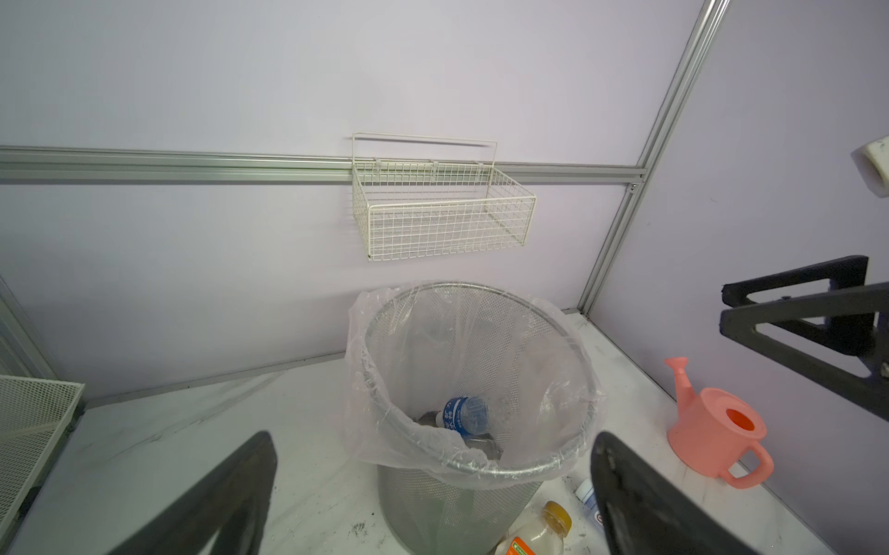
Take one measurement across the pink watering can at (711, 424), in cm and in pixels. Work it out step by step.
Actual size ≈ 14.5 cm
Edge pixels: (683, 461), (733, 396)
Apparent size = sqrt((733 - 683)^2 + (461 - 396)^2) = 82 px
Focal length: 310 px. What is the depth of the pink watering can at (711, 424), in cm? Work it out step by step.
Distance = focal length * actual size / apparent size = 310 * 14.5 / 82 = 54.8 cm
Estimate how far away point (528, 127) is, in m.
0.605
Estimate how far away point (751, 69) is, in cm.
57.9
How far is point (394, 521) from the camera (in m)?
0.428
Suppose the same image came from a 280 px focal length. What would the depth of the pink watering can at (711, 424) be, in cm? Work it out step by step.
Distance = focal length * actual size / apparent size = 280 * 14.5 / 82 = 49.5 cm
